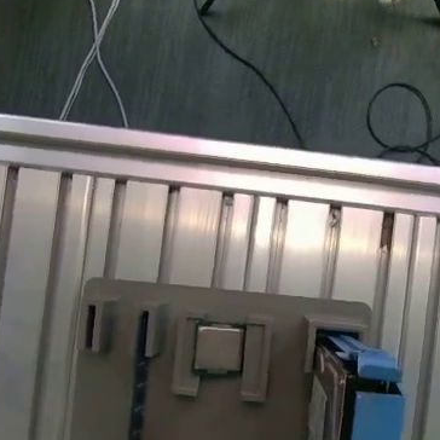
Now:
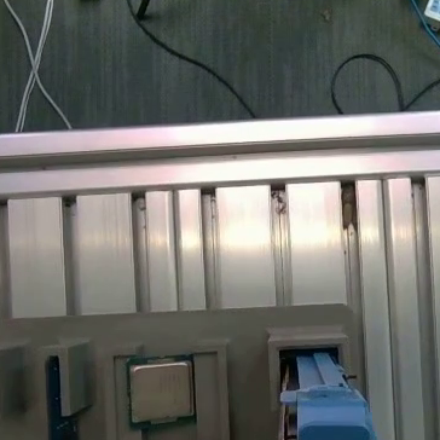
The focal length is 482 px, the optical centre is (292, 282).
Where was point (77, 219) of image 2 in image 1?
[178, 205]
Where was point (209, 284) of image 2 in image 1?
[271, 273]
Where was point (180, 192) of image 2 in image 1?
[261, 198]
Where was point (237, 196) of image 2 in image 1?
[303, 208]
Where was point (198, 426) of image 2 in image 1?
[243, 378]
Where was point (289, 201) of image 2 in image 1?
[342, 219]
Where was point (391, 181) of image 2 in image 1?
[422, 218]
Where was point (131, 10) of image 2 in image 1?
[195, 4]
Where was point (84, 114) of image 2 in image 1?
[135, 93]
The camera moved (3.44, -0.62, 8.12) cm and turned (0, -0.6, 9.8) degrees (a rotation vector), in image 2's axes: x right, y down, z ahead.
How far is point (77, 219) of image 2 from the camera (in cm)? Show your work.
Match in image 1: (178, 205)
Lens distortion: small
With the camera's turn undone = (178, 205) rotated by (0, 0.6, -9.8) degrees = (172, 225)
Disparity in x = 172 - 77 = 95 px
Pixels from centre = 172 - 292 = -120 px
Depth = (focal length * move right - pixels from centre * move ahead) / disparity = (482 * 3.44 - (-120) * 8.12) / 95 = (1658.08 - (-974.4)) / 95 = 2632.48 / 95 = 27.7 cm
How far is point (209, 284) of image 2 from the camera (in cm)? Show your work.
Match in image 1: (271, 273)
Lens distortion: small
With the camera's turn undone = (271, 273) rotated by (0, 0.6, -9.8) degrees = (275, 276)
Disparity in x = 275 - 209 = 66 px
Pixels from centre = 275 - 292 = -17 px
Depth = (focal length * move right - pixels from centre * move ahead) / disparity = (482 * 3.44 - (-17) * 8.12) / 66 = (1658.08 - (-138.04)) / 66 = 1796.12 / 66 = 27.2 cm
